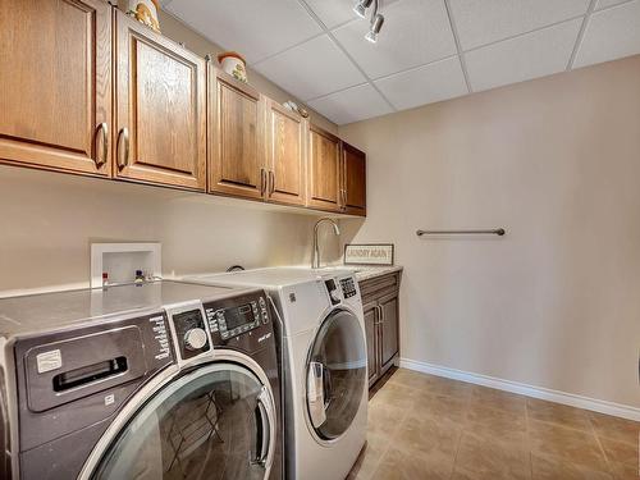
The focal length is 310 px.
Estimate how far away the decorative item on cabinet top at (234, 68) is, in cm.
164.6
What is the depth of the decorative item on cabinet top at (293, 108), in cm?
208.0
